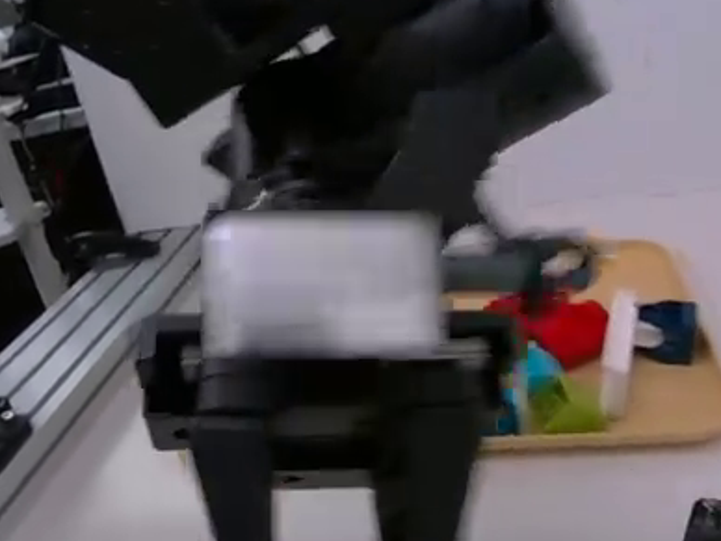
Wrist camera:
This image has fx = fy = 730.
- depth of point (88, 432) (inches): 22.9
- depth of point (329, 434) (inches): 7.9
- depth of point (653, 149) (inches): 29.7
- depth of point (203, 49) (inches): 8.2
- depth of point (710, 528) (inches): 3.5
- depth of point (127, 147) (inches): 34.4
